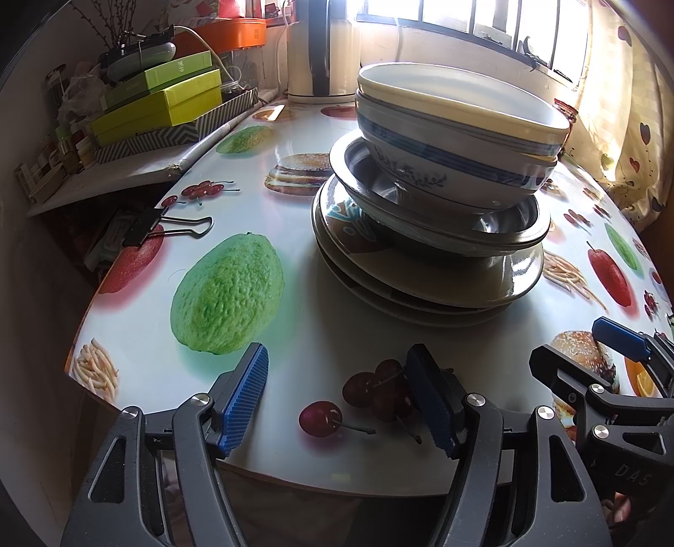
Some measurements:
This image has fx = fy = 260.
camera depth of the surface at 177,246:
17.3 cm.
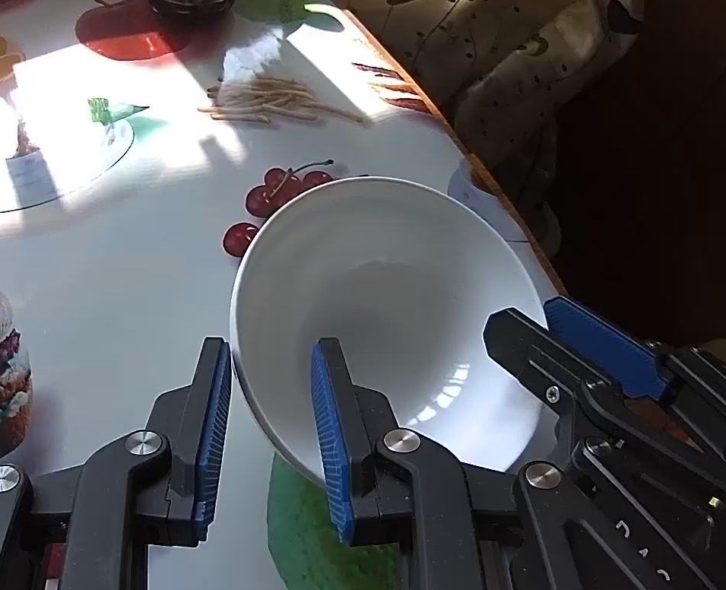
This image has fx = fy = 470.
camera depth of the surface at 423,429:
16.3 cm.
